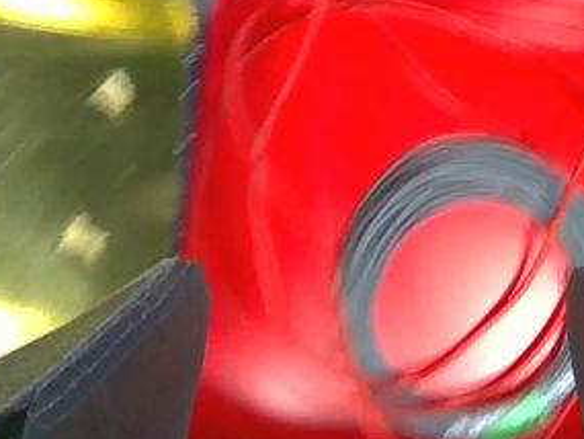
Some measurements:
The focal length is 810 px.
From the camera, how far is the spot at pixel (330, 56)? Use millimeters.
322 mm
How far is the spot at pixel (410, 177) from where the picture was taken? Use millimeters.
319 mm
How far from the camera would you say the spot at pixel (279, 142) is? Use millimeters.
322 mm
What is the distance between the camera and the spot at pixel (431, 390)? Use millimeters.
327 mm
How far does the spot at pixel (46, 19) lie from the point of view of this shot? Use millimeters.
313 mm
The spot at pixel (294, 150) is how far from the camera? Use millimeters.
322 mm
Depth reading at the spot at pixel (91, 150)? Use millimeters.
315 mm
